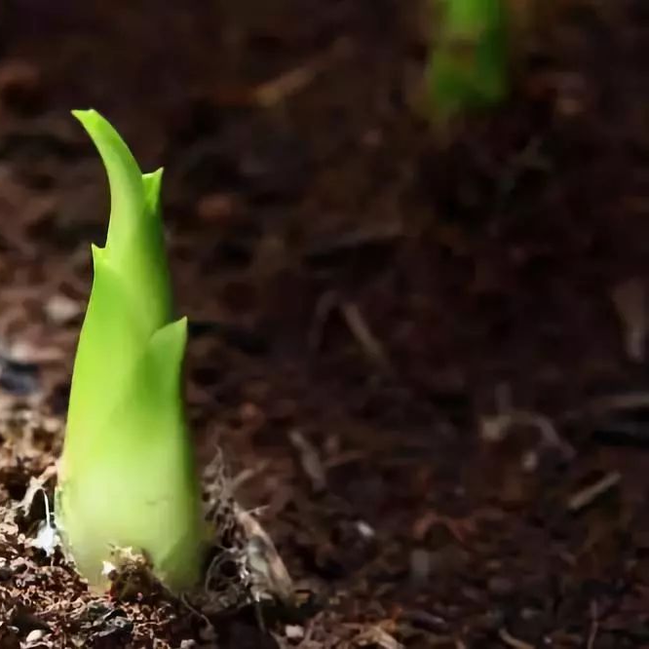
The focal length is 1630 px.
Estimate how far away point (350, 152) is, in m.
0.385
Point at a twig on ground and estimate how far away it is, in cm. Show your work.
Pixel: (365, 336)
Opposite edges: (344, 303), (390, 373)
Span in pixels = sqrt((390 - 344)^2 + (373 - 303)^2) = 84 px
Actual span: about 1.8 cm
Depth = focal length * actual span / span in pixels = 1630 * 1.8 / 84 = 34.9 cm
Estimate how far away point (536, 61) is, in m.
0.401
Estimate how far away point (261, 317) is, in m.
0.356
